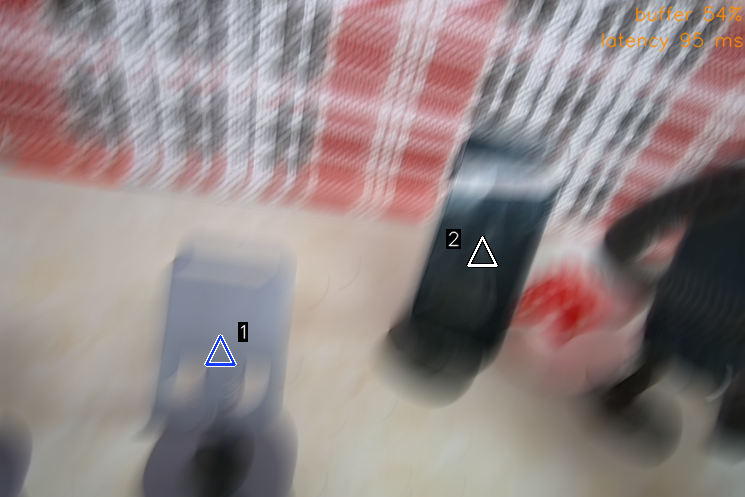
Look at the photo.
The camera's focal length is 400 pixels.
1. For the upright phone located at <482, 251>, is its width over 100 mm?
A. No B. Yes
A
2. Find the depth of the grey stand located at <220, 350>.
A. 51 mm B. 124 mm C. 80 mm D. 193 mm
D
